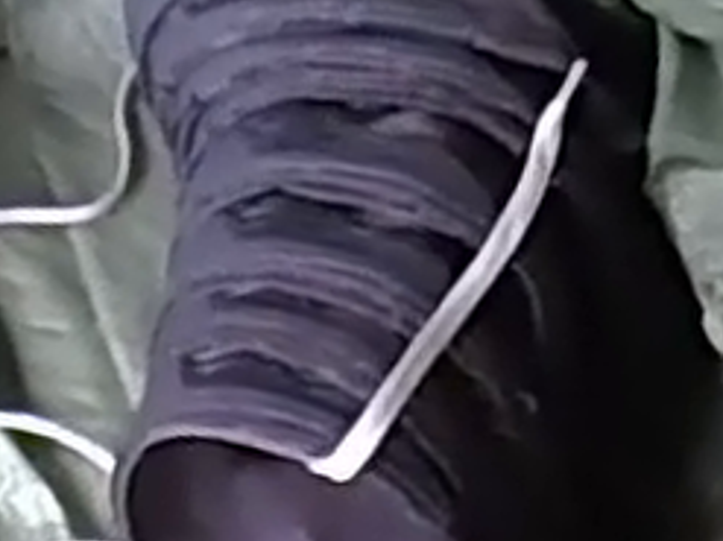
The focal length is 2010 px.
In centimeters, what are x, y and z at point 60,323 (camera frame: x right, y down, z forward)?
(-13.0, 2.3, 86.0)

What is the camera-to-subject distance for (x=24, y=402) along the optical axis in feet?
2.75

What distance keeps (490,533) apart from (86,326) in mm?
250

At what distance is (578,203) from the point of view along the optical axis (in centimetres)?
77.1

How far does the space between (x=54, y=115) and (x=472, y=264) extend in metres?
0.27

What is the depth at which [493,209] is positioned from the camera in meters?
0.73

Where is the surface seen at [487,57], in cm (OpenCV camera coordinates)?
(4.8, -8.2, 77.6)

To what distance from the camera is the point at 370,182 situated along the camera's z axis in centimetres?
74.4

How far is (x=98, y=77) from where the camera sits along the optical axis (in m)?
0.92

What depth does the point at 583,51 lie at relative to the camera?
0.81 metres

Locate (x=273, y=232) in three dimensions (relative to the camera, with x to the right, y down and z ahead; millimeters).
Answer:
(-32, -14, 740)

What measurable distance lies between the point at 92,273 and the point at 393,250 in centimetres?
19.7

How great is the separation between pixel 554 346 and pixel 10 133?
12.53 inches

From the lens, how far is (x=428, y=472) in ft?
2.19

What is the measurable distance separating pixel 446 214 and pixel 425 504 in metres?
0.12

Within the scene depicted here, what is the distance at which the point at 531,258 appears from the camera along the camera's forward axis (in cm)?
73.0

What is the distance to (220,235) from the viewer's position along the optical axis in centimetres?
75.6
